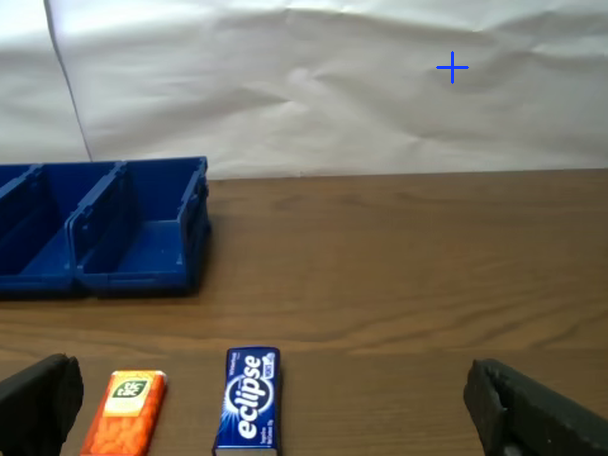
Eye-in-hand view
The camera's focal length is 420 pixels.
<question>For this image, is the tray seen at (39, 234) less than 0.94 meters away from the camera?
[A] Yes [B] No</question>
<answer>[A]</answer>
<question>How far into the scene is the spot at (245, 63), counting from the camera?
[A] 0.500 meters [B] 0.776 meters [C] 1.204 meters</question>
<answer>[A]</answer>
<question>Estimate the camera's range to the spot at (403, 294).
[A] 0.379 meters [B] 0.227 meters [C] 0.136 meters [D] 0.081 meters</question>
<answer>[A]</answer>
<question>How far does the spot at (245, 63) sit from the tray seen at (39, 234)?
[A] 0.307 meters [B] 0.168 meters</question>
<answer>[A]</answer>
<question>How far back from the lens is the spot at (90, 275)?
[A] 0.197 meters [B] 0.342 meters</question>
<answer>[B]</answer>
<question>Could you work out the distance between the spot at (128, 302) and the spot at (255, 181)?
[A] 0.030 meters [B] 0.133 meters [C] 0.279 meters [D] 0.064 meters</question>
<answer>[C]</answer>
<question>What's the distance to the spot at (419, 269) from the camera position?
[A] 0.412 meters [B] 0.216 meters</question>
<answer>[A]</answer>
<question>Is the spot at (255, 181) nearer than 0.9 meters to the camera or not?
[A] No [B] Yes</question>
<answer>[B]</answer>
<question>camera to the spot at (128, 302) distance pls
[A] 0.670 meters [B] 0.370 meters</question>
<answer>[B]</answer>
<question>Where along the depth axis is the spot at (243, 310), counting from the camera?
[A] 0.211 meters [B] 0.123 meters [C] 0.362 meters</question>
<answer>[C]</answer>
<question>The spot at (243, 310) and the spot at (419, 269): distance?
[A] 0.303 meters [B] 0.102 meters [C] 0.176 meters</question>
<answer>[C]</answer>
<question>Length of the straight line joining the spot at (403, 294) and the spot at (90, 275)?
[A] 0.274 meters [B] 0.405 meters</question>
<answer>[A]</answer>
